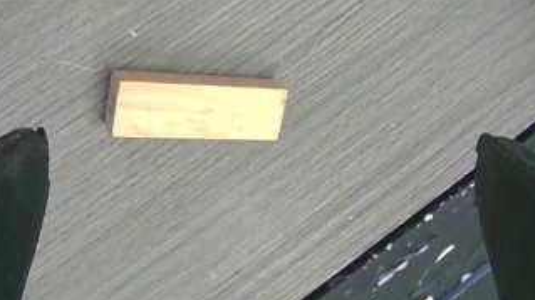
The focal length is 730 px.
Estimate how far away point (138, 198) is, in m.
0.320
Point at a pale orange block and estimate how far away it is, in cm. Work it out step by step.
Location: (165, 106)
Opposite edges: (108, 103), (282, 113)
Size in the image = √((282 - 108)² + (113 - 103)²) = 174 px
Physical size ≈ 7.6 cm
Distance = focal length × physical size / size in the image = 730 × 7.6 / 174 = 31.9 cm
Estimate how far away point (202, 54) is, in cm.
31.1
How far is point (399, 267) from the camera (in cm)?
39.9
